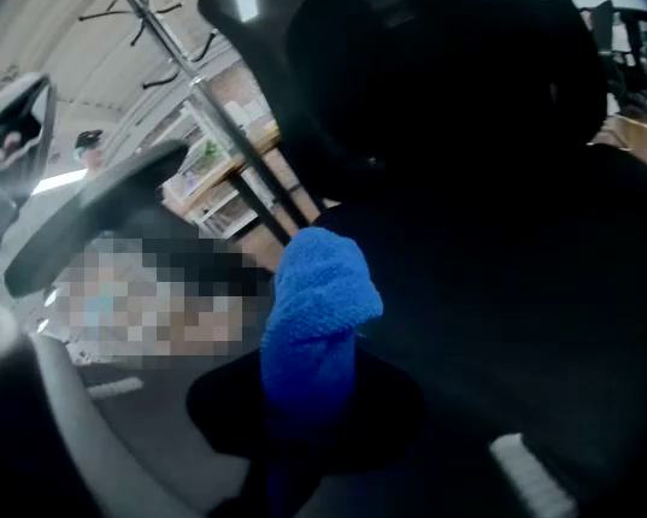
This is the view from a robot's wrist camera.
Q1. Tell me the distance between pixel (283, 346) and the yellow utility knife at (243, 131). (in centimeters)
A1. I can't tell, because I don't see any yellow utility knife.

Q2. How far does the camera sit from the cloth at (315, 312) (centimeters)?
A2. approx. 7.4 cm

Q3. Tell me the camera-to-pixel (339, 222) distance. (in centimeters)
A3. approx. 27.2 cm

